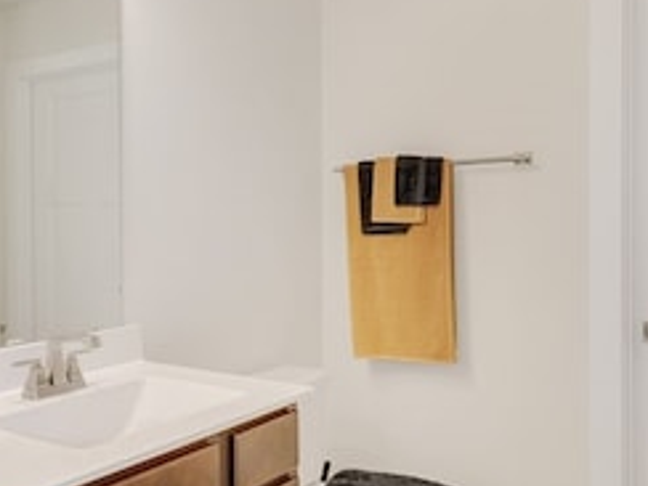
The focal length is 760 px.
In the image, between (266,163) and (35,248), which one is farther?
(266,163)

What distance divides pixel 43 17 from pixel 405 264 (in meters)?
1.49

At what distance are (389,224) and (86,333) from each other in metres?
1.22

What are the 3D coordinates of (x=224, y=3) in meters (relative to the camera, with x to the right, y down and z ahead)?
(-0.33, -0.77, 2.40)

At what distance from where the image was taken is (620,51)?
2490 mm

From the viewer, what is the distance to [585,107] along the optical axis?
2549 millimetres

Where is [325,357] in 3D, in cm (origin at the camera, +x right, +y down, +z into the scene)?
(-2, 43, 297)

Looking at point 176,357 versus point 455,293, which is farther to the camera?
point 455,293

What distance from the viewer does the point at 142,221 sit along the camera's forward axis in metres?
2.08

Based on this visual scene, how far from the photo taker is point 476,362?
8.99ft

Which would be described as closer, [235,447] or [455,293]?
[235,447]

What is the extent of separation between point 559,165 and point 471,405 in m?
0.84

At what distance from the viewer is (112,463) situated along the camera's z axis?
1215 mm

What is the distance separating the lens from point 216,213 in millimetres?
2380

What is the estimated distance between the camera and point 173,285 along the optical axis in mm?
2191

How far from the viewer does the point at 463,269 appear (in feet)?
9.02

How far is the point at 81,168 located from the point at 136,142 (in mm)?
206

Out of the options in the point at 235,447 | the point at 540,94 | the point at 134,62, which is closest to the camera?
the point at 235,447

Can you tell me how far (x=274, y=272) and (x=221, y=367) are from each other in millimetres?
437

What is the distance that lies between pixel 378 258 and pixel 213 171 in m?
0.72

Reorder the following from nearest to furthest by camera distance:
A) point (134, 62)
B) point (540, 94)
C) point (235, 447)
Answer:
1. point (235, 447)
2. point (134, 62)
3. point (540, 94)

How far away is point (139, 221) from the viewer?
2.07m

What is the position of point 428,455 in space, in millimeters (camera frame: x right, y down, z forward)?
(337, 744, 2814)
